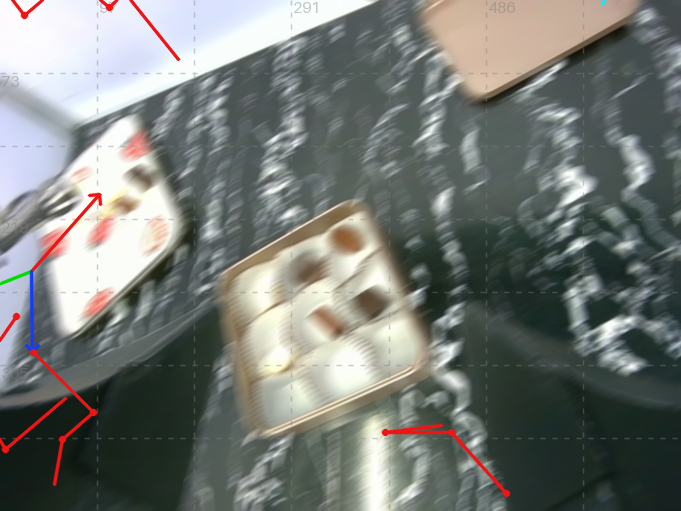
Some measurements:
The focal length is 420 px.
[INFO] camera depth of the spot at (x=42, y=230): 74.3 centimetres
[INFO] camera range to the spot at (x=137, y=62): 72.6 centimetres
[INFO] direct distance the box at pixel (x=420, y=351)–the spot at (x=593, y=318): 14.9 centimetres
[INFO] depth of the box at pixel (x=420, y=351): 35.3 centimetres
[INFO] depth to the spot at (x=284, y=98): 60.6 centimetres
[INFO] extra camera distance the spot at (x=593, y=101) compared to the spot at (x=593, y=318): 6.3 centimetres
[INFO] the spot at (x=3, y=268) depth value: 71.2 centimetres
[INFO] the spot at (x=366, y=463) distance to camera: 38.8 centimetres
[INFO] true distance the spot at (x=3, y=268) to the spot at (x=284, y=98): 57.1 centimetres
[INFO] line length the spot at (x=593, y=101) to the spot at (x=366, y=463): 41.8 centimetres
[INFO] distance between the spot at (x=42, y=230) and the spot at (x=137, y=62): 34.6 centimetres
